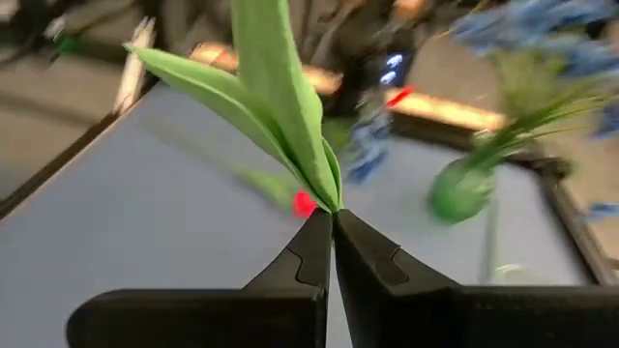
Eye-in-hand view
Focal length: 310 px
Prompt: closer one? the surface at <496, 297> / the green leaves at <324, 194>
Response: surface at <496, 297>

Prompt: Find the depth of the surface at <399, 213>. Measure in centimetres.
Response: 45.6

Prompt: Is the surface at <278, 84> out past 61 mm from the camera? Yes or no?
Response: Yes.

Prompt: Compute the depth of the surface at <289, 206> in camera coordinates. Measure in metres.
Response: 0.429

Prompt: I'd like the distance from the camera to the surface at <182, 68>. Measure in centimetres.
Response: 11.3

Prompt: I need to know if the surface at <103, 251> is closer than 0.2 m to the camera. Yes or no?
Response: No.

